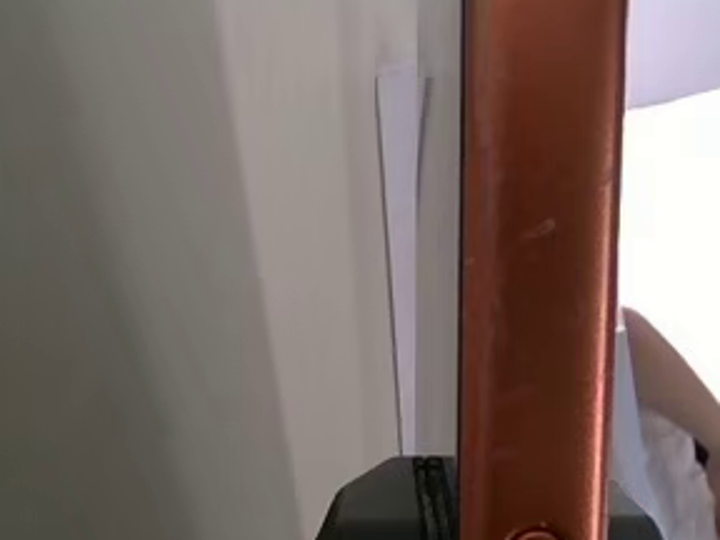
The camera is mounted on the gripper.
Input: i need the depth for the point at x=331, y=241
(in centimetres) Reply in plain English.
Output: The point at x=331, y=241 lies at roughly 19.0 centimetres from the camera.
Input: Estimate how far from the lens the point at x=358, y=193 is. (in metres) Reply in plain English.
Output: Measured from the camera, the point at x=358, y=193 is 0.211 metres away.
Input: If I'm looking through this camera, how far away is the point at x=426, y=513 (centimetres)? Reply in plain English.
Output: Seen from the camera, the point at x=426, y=513 lies at a depth of 7.8 centimetres.
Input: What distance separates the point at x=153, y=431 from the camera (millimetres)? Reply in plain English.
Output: Measured from the camera, the point at x=153, y=431 is 122 millimetres away.
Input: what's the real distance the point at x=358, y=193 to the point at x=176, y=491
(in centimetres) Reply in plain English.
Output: Going straight from the point at x=358, y=193 to the point at x=176, y=491 covers 10.0 centimetres.
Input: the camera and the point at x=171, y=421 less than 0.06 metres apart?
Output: No
